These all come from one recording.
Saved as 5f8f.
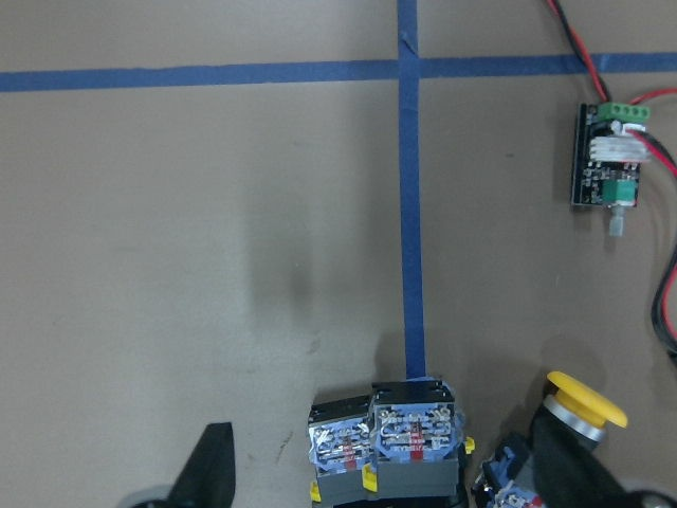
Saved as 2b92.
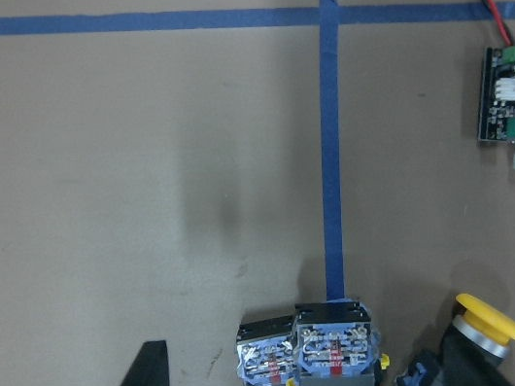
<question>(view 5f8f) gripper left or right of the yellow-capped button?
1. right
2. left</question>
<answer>2</answer>
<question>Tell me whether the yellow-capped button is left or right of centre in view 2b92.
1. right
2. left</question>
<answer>1</answer>
